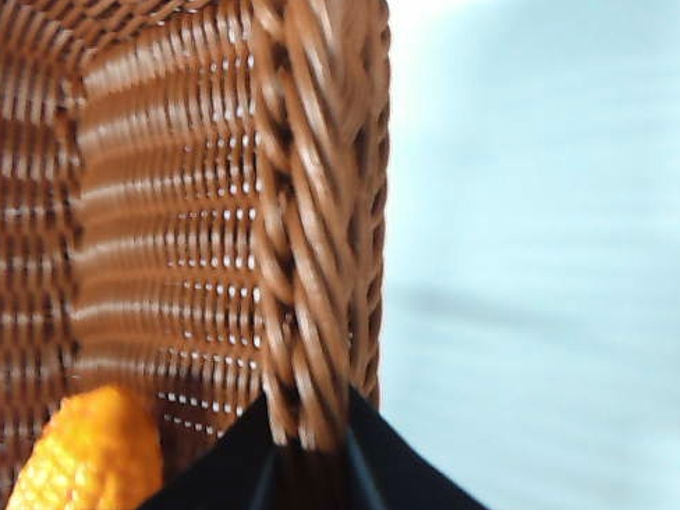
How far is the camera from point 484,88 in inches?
13.53

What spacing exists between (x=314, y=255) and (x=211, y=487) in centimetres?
3.9

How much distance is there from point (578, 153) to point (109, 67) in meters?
0.210

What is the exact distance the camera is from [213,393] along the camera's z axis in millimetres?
198

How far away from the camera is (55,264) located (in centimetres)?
25.0

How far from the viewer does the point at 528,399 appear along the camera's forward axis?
0.286 m

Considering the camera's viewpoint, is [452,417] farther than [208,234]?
Yes

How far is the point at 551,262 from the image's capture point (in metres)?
0.295

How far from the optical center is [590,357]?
0.894 ft

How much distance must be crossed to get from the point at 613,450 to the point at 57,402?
0.732 feet

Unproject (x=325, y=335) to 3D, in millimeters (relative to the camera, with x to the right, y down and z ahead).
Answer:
(-2, 13, 102)

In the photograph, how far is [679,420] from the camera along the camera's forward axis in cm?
24.6

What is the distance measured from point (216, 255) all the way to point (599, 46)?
0.716ft

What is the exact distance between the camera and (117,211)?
0.239 meters

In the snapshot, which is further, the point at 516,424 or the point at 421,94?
the point at 421,94

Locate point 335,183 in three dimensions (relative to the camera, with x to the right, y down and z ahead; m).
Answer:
(-0.001, -0.012, 0.103)

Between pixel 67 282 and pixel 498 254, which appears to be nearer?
pixel 67 282

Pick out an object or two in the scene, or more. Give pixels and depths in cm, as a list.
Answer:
- basket (133, 222): 23.3 cm
